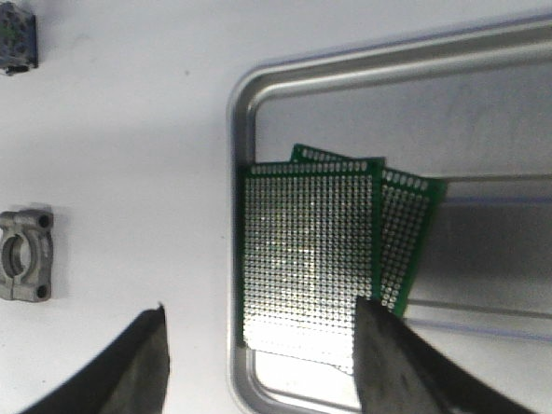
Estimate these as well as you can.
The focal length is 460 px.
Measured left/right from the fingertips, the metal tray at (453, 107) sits 0.07 m right.
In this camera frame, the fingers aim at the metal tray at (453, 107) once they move up.
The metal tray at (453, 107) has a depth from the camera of 0.16 m.
